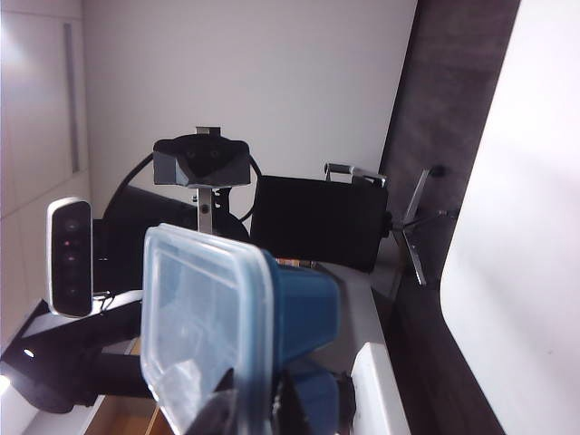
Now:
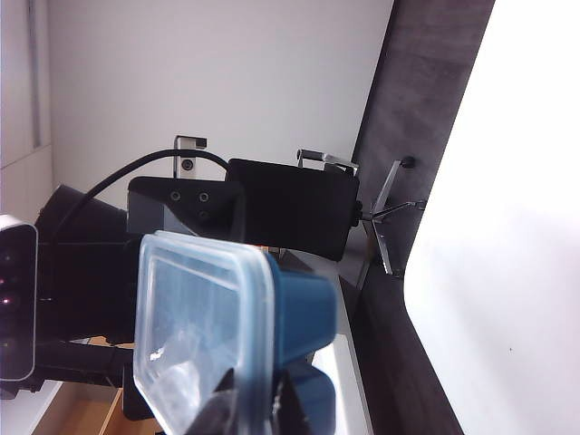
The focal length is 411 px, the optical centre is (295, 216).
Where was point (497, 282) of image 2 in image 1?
[533, 285]
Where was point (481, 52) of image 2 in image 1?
[507, 64]
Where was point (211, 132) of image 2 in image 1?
hidden
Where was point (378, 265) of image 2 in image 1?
[411, 276]
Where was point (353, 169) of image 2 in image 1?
[382, 180]
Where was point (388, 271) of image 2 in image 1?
[421, 281]
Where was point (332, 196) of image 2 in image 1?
[361, 207]
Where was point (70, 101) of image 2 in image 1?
[106, 126]
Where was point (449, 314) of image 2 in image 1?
[487, 318]
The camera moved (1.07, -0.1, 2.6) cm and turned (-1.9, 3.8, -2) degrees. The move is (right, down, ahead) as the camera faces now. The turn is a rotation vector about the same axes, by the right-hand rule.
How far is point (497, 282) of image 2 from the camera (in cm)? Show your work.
In image 1: (533, 285)
Lens distortion: small
Without the rotation = (533, 285) rotated by (1.9, -3.8, 2) degrees = (495, 276)
Parallax in y = 276 − 282 = -6 px, too small to triangulate
Estimated depth ≈ 32.2 cm
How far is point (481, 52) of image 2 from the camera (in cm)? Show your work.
In image 1: (507, 64)
Lens distortion: small
Without the rotation = (507, 64) rotated by (1.9, -3.8, 2) degrees = (481, 60)
Parallax in y = 60 − 52 = 8 px, too small to triangulate
Estimated depth ≈ 41.1 cm
